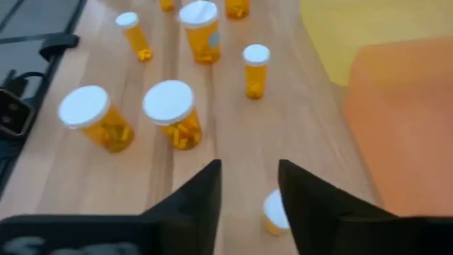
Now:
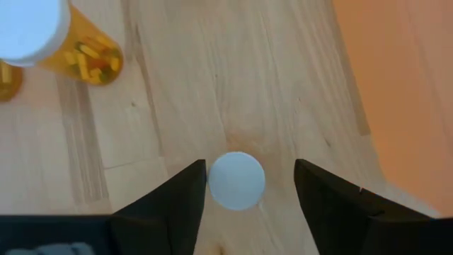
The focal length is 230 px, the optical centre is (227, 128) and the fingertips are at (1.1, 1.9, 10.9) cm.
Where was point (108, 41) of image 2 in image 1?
[196, 123]
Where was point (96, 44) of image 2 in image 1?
[189, 124]
